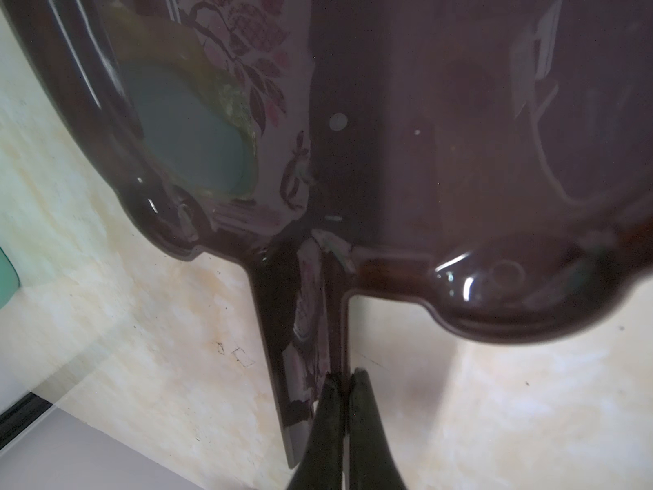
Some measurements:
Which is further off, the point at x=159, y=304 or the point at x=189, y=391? the point at x=189, y=391
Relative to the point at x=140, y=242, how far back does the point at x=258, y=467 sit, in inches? 4 inches
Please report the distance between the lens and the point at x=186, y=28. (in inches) 3 inches
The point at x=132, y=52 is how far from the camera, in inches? 3 inches
